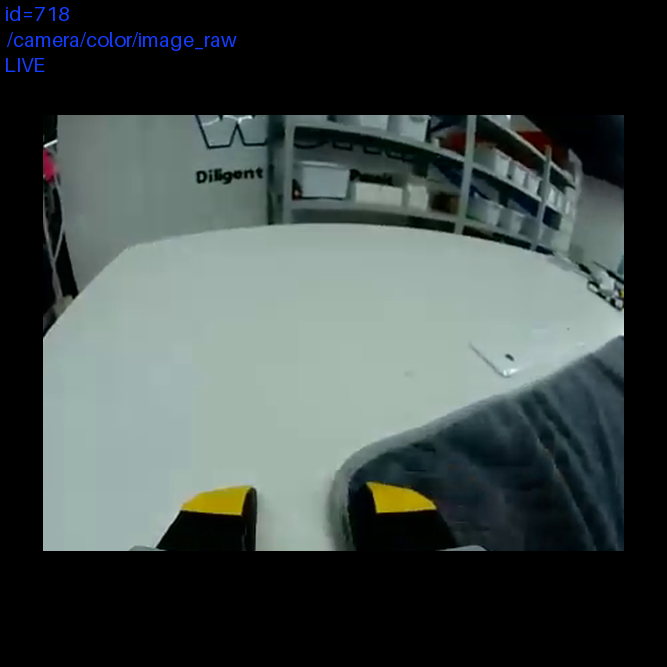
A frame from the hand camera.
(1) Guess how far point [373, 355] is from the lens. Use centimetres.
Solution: 21.7 centimetres from the camera.
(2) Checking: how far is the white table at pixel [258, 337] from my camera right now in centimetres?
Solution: Around 22.6 centimetres.
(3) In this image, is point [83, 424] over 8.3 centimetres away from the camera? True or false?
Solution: true
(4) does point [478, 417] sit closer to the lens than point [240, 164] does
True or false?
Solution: true
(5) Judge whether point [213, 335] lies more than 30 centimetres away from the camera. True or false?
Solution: false
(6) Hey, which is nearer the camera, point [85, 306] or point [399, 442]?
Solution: It's point [399, 442].
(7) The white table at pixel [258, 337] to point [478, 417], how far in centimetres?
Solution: Somewhere around 17.3 centimetres.
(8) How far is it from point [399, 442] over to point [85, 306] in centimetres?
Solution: My estimate is 38.9 centimetres.
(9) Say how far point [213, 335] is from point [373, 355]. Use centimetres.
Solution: It comes to 13.1 centimetres.
